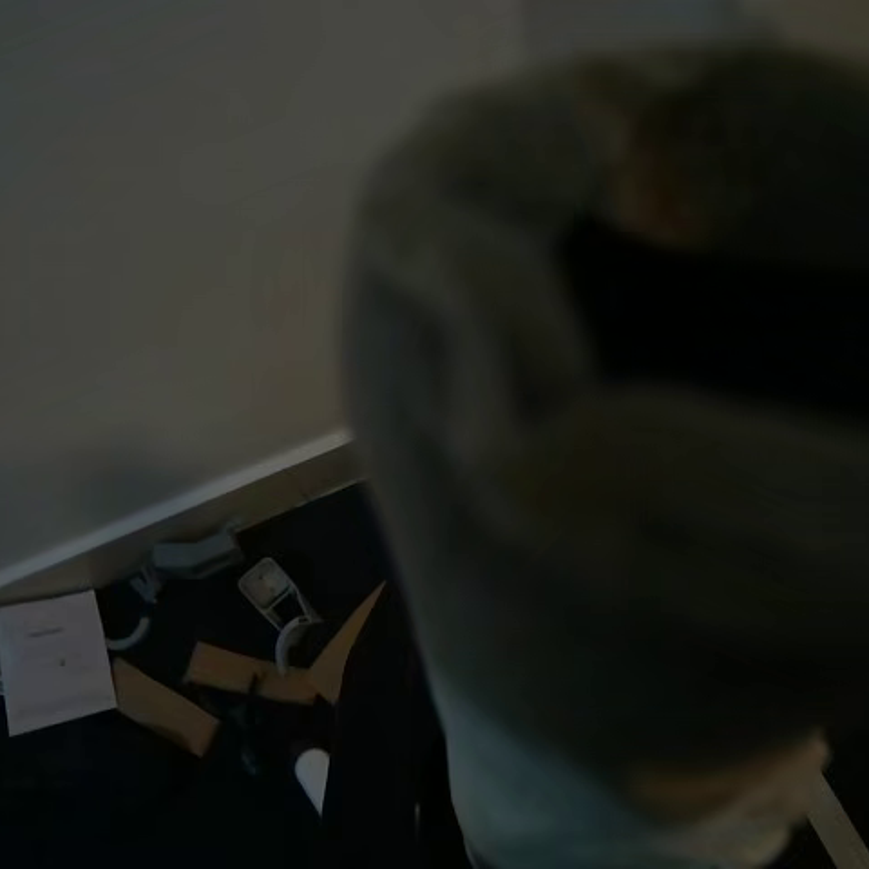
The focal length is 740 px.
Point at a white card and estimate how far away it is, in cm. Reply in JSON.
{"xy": [53, 652], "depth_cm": 68.4}
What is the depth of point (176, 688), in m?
0.697
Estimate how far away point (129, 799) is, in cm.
65.6
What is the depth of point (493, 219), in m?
0.092
